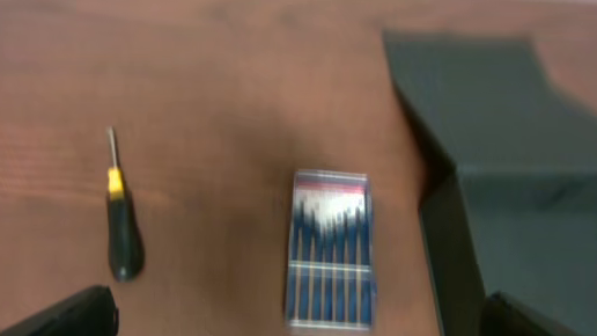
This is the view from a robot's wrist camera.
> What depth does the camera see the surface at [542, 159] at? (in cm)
From the viewpoint of this photo, the surface at [542, 159] is 30.0 cm away.
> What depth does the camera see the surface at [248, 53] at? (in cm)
From the viewpoint of this photo, the surface at [248, 53] is 42.6 cm away.
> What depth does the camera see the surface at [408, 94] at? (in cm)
From the viewpoint of this photo, the surface at [408, 94] is 39.4 cm away.
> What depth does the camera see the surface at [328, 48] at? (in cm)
From the viewpoint of this photo, the surface at [328, 48] is 44.2 cm away.
